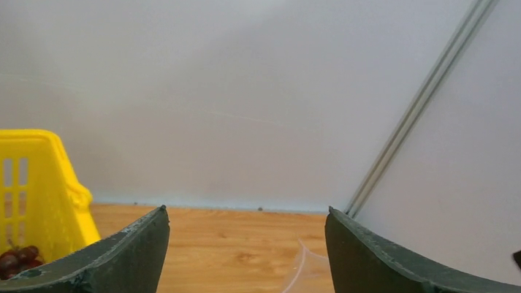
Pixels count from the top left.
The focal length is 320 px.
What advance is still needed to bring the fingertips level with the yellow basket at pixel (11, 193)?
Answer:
Looking down the gripper's axis, the fingertips are behind the yellow basket at pixel (11, 193) by 16.4cm.
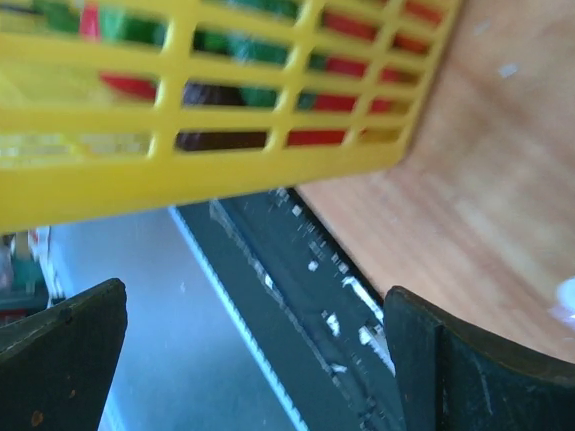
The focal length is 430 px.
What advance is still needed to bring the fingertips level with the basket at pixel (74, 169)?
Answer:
Looking down the gripper's axis, the fingertips are behind the basket at pixel (74, 169) by 1.5cm.
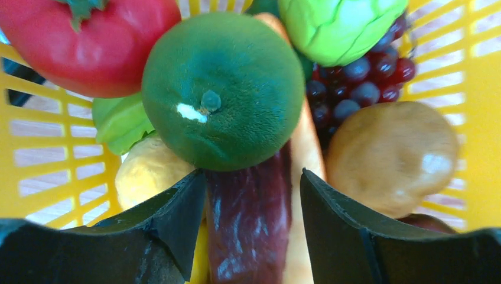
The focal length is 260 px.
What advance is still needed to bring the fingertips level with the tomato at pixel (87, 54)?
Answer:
Looking down the gripper's axis, the fingertips are behind the tomato at pixel (87, 54) by 1.7cm.
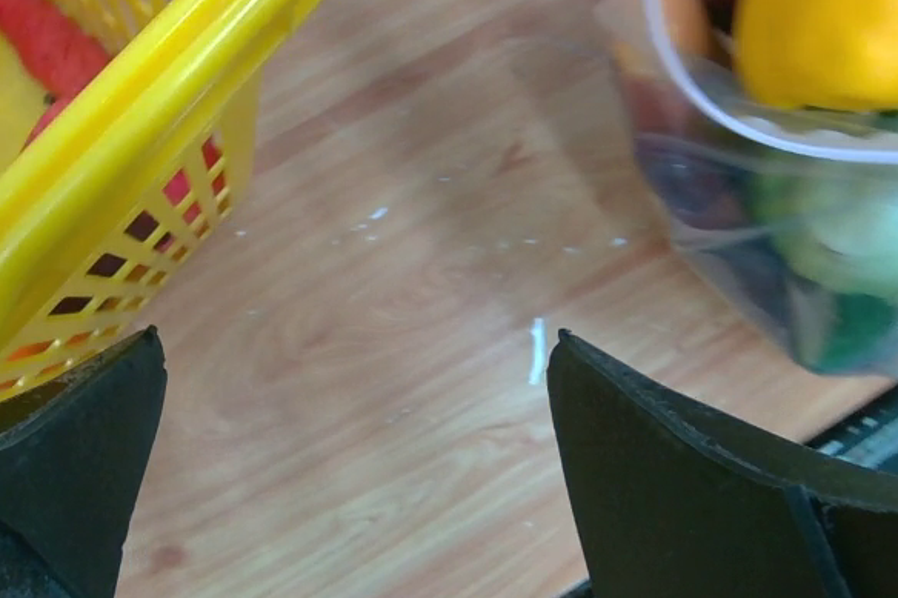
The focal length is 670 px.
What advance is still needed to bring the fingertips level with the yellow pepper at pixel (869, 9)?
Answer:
Looking down the gripper's axis, the fingertips are behind the yellow pepper at pixel (869, 9) by 5.5cm.
